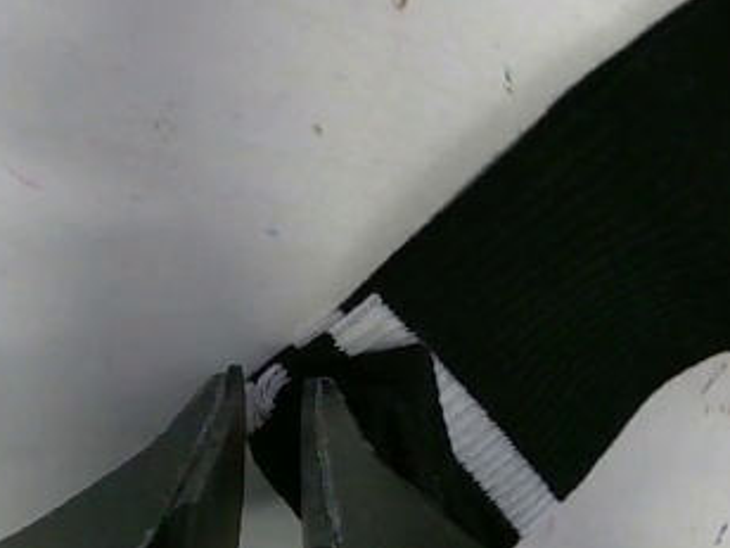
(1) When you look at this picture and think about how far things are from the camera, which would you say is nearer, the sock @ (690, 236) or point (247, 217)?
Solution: point (247, 217)
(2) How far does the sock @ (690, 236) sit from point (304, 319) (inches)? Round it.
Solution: ~3 in
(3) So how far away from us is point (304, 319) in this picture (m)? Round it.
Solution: ~0.15 m
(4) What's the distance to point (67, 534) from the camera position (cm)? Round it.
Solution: ~8 cm
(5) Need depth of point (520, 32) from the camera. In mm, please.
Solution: ~153 mm
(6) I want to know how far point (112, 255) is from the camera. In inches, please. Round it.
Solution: ~5 in
